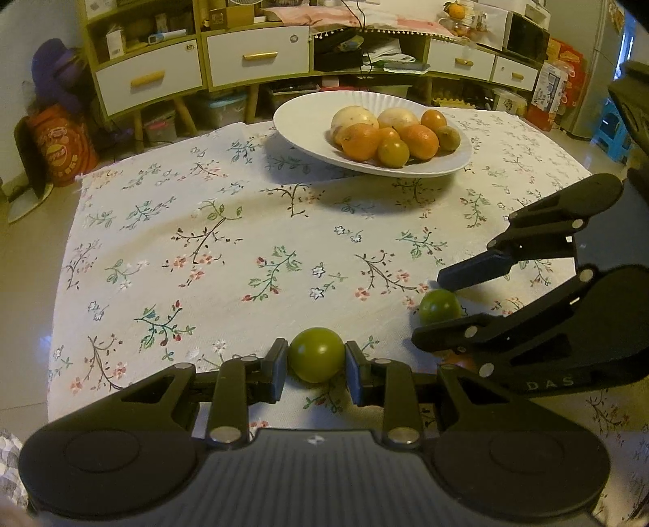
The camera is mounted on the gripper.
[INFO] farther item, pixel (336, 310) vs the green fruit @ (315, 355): pixel (336, 310)
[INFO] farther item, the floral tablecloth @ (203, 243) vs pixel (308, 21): pixel (308, 21)
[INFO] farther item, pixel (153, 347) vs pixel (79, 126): pixel (79, 126)
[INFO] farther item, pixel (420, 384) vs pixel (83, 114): pixel (83, 114)
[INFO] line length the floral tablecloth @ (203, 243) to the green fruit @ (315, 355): 0.133 m
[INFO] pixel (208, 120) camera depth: 1.033 m
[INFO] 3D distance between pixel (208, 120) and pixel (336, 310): 1.148 m
